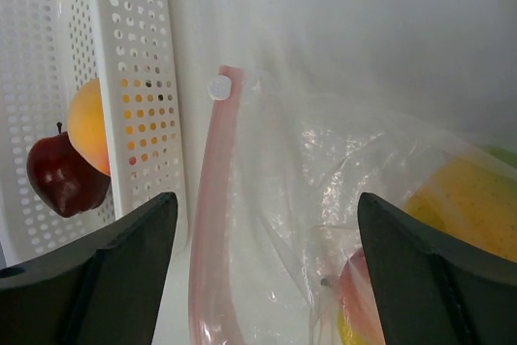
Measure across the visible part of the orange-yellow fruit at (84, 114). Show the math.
Physical size ≈ 6.1 cm
Endpoints: (81, 87), (90, 163)
Size in pixels = √((90 - 81)² + (163 - 87)²) = 77 px
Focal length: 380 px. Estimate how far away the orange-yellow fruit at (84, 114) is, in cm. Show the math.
Distance from the camera = focal length · physical size / size in pixels = 380 · 6.1 / 77 = 30.1 cm
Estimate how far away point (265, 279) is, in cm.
31.6
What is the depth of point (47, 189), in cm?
36.3
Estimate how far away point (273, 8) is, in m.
0.271
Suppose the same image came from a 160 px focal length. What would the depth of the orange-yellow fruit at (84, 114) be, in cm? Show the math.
Distance from the camera = focal length · physical size / size in pixels = 160 · 6.1 / 77 = 12.7 cm
